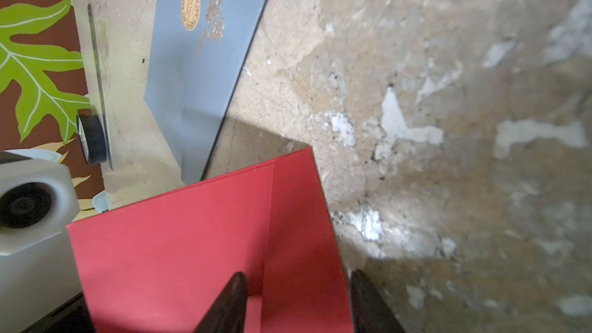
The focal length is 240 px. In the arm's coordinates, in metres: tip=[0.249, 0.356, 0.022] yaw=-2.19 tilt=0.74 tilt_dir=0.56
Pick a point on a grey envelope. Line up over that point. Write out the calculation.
Grey envelope: pixel (193, 73)
Spot straight below the gripper: (299, 285)
Offset right in the picture ≈ -0.102 m
Offset up in the picture ≈ 0.083 m
Picture right, in the arm's axes = (cos(yaw), sin(yaw)) = (cos(-2.19), sin(-2.19)) = (-0.580, -0.814)
Picture up, in the arm's axes = (-sin(yaw), cos(yaw)) = (0.814, -0.580)
Move = offset right × picture right + offset up × picture up = -0.102 × (-0.580, -0.814) + 0.083 × (0.814, -0.580) = (0.127, 0.035) m
New position = tip + move = (0.249, 0.356) + (0.127, 0.035) = (0.376, 0.391) m
Length of the move = √(0.127² + 0.035²) = 0.132 m
Lined up before moving (within 0.02 m)? 0.132 ≥ 0.02, so no
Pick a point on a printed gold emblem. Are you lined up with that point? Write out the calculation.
Printed gold emblem: pixel (214, 12)
Spot straight below the gripper: (299, 285)
Offset right in the picture ≈ -0.072 m
Offset up in the picture ≈ 0.111 m
Picture right, in the arm's axes = (cos(yaw), sin(yaw)) = (cos(-2.19), sin(-2.19)) = (-0.580, -0.814)
Picture up, in the arm's axes = (-sin(yaw), cos(yaw)) = (0.814, -0.580)
Move = offset right × picture right + offset up × picture up = -0.072 × (-0.580, -0.814) + 0.111 × (0.814, -0.580) = (0.132, -0.006) m
New position = tip + move = (0.249, 0.356) + (0.132, -0.006) = (0.381, 0.350) m
Length of the move = √(0.132² + (-0.006)²) = 0.132 m
Lined up (within 0.02 m)? 0.132 ≥ 0.02, so no
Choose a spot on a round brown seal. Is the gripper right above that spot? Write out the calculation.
Round brown seal: pixel (191, 2)
Spot straight below the gripper: (299, 285)
Offset right in the picture ≈ -0.096 m
Offset up in the picture ≈ 0.122 m
Picture right, in the arm's axes = (cos(yaw), sin(yaw)) = (cos(-2.19), sin(-2.19)) = (-0.580, -0.814)
Picture up, in the arm's axes = (-sin(yaw), cos(yaw)) = (0.814, -0.580)
Move = offset right × picture right + offset up × picture up = -0.096 × (-0.580, -0.814) + 0.122 × (0.814, -0.580) = (0.155, 0.007) m
New position = tip + move = (0.249, 0.356) + (0.155, 0.007) = (0.404, 0.363) m
Length of the move = √(0.155² + 0.007²) = 0.155 m
Lined up (within 0.02 m)? 0.155 ≥ 0.02, so no
